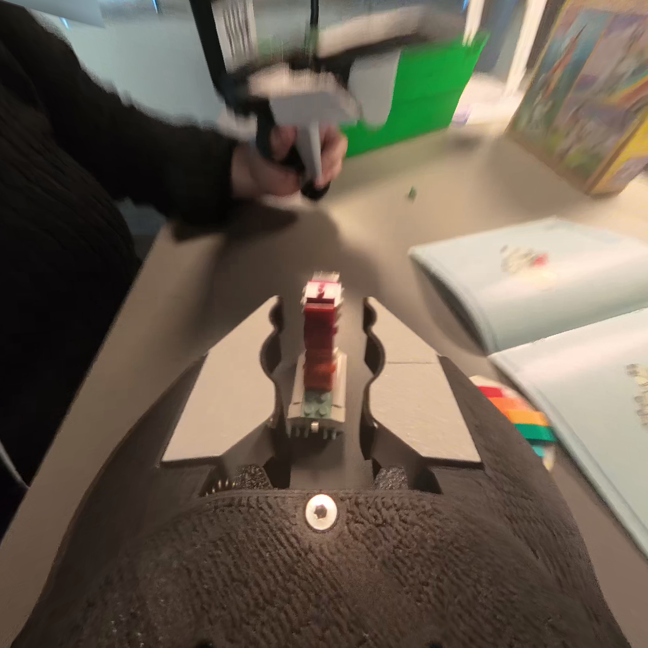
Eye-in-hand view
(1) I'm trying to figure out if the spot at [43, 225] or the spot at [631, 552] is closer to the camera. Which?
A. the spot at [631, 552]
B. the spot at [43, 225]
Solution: A
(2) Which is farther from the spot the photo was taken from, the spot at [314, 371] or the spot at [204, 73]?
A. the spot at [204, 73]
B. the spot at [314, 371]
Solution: A
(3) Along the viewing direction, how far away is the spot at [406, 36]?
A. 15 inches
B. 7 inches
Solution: B
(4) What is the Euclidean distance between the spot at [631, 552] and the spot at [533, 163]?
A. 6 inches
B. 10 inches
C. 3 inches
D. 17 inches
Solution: D
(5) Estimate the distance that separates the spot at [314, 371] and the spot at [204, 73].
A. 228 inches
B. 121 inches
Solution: B
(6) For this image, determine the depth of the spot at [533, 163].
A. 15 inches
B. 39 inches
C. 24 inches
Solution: A
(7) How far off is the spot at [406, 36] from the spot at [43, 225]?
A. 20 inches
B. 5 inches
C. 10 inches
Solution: C
